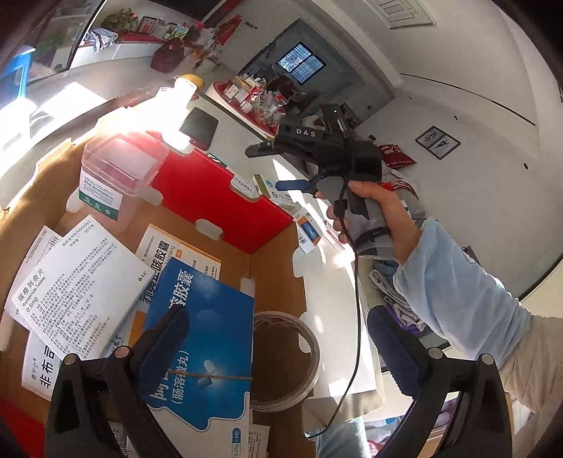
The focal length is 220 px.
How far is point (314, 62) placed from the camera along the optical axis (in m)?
4.22

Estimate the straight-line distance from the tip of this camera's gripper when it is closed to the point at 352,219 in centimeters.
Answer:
15.8

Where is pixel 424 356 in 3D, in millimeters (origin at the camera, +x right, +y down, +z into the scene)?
(56, 43, 60)

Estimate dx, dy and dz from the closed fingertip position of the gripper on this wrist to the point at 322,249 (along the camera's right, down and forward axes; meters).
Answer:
(0.107, -0.020, 0.389)

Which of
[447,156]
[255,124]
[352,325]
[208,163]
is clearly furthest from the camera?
[447,156]

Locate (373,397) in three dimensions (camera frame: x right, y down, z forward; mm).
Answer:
(203, 330, 340)

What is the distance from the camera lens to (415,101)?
2659 millimetres

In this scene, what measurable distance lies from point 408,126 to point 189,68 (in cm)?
345.9

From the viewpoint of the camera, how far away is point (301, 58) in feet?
13.69

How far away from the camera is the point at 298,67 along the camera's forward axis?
173.00 inches

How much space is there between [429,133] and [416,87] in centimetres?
106.8

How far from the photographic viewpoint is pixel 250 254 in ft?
0.99

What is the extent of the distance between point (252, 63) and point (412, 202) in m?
5.01

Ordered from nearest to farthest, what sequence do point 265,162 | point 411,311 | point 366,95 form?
point 265,162
point 411,311
point 366,95

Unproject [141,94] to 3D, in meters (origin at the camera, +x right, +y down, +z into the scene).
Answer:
(-0.294, -0.320, 0.312)

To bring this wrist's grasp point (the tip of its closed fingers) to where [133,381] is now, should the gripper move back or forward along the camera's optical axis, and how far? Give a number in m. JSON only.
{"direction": "back", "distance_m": 0.079}

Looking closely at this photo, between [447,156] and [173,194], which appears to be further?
[447,156]

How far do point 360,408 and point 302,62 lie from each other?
21.316 feet

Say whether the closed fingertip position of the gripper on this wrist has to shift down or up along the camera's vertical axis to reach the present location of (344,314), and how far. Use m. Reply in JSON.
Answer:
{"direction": "down", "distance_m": 0.120}

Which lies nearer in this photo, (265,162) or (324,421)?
(324,421)

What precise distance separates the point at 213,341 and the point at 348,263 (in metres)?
0.53

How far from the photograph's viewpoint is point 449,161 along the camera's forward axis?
1.86 m

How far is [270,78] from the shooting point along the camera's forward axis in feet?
15.11

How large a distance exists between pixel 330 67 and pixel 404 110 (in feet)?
9.10

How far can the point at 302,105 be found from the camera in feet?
17.21

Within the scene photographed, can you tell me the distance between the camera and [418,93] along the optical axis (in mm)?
2334

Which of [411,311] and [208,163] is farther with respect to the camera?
[411,311]
